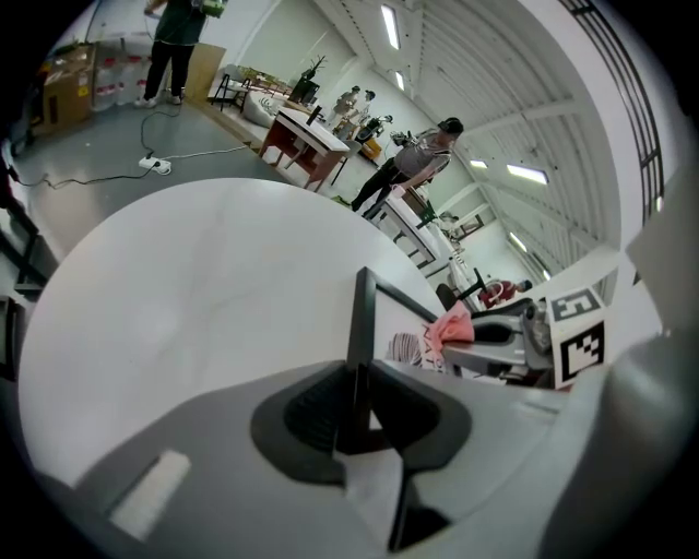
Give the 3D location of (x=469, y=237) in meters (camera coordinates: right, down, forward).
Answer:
(4.591, -1.673, 5.719)

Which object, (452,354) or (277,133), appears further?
(277,133)

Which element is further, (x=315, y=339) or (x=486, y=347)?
(x=486, y=347)

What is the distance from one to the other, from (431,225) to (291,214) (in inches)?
188.13

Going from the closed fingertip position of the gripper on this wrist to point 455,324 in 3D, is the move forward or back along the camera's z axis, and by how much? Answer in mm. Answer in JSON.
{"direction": "forward", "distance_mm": 66}

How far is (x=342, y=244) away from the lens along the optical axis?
0.194 meters

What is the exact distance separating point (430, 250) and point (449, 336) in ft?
4.444

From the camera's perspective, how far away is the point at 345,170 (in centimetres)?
319.2

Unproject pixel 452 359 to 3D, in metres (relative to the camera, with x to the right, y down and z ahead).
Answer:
(0.119, 0.097, 0.170)

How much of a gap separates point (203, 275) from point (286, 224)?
8.9 cm

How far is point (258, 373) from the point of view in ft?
0.268

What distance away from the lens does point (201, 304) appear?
76 millimetres

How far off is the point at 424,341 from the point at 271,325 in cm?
17.8

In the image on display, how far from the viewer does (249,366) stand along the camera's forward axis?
80 millimetres

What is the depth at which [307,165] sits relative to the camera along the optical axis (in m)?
1.367

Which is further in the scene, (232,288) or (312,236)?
(312,236)

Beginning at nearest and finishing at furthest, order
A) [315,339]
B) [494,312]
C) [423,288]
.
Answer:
1. [315,339]
2. [423,288]
3. [494,312]

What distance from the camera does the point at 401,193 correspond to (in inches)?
52.85

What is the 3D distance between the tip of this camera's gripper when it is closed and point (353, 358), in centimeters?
1.6

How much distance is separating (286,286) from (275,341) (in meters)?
0.042

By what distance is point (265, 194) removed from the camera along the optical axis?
0.147 metres

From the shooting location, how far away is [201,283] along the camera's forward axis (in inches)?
3.18

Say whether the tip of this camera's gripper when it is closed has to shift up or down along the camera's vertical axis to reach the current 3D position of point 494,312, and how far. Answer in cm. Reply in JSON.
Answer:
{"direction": "down", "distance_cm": 22.8}

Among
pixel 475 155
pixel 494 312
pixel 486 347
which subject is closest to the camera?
pixel 486 347

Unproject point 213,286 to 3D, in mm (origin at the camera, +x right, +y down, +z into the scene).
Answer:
(-88, 5, 85)

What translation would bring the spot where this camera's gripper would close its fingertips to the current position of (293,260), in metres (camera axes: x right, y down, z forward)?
(-0.060, -0.070, 0.026)

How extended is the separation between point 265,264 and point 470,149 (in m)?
6.254
